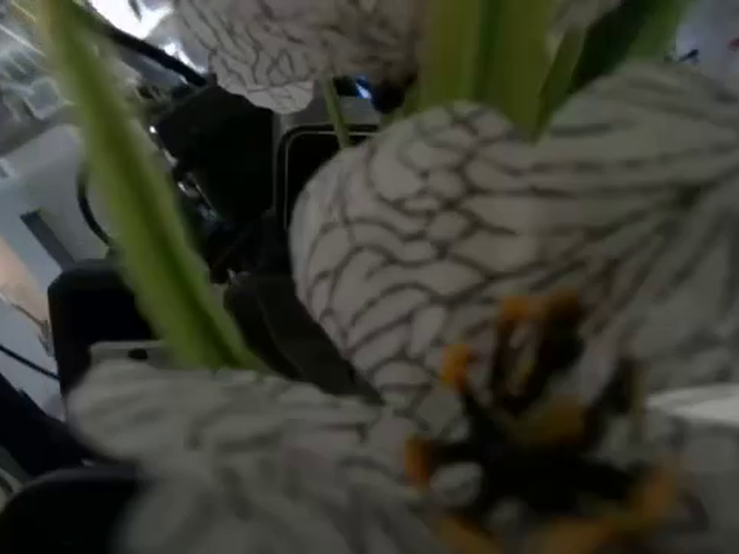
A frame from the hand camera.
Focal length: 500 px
Tell me the distance from the viewpoint to the spot at (453,337). (in cm) Reply in plain English.
Answer: Roughly 6.2 centimetres.
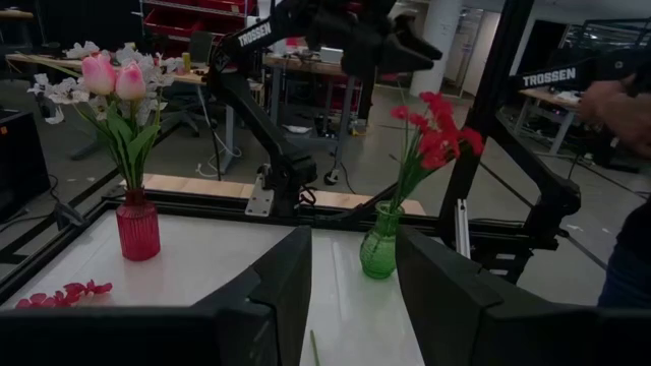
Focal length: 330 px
Tell me the distance from the viewpoint to the spot at (192,151). (in cm) Reply in plain English.
Answer: Roughly 312.5 centimetres.
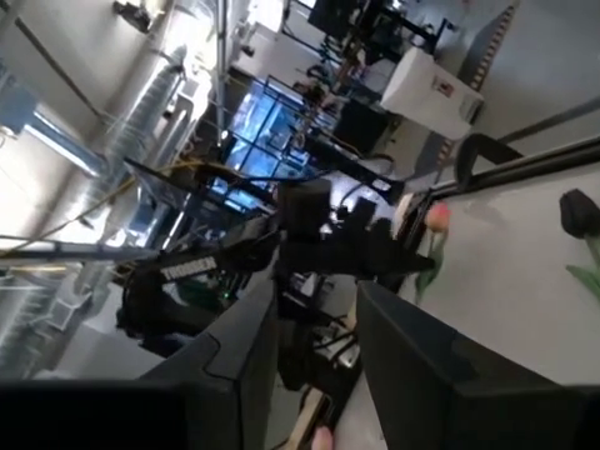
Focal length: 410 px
Tell me the distance from the viewpoint to the spot at (356,84). (in cm) Reply in plain English.
Answer: Roughly 491.1 centimetres.
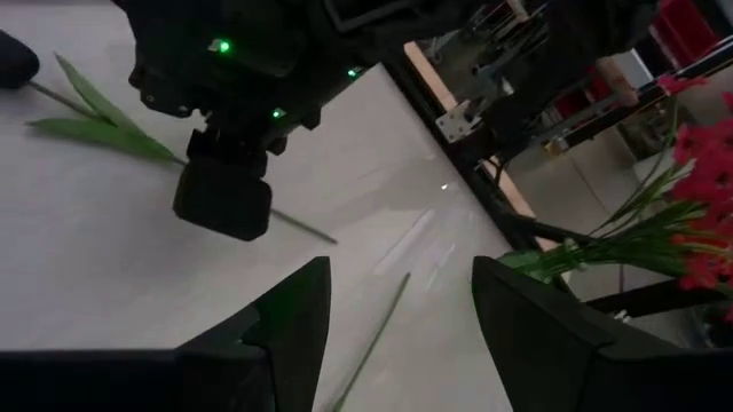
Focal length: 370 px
Tell me the distance from the viewpoint to the spot at (402,28). (in cm) Reply in plain English.
Answer: Roughly 18.2 centimetres.
